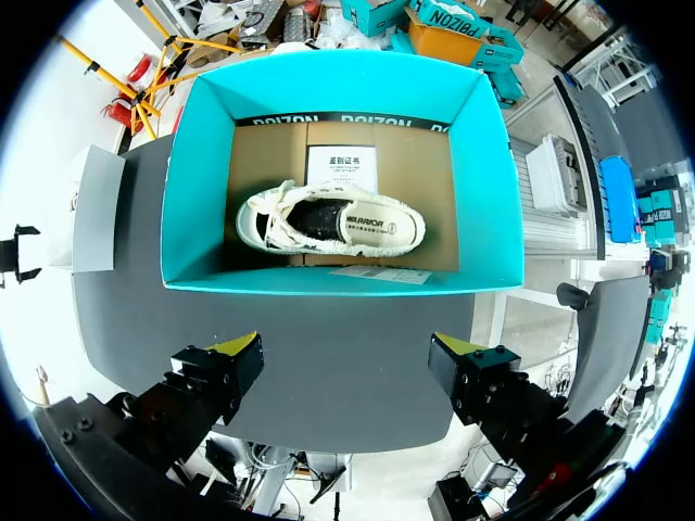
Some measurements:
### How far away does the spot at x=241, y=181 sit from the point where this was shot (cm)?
~34.1 cm

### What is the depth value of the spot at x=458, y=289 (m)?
~0.196 m

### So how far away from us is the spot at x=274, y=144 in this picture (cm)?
~34.2 cm

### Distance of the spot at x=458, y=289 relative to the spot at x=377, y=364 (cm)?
~22.1 cm

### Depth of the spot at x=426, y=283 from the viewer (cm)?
~22.2 cm

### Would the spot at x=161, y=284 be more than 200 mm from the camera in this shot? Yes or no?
yes

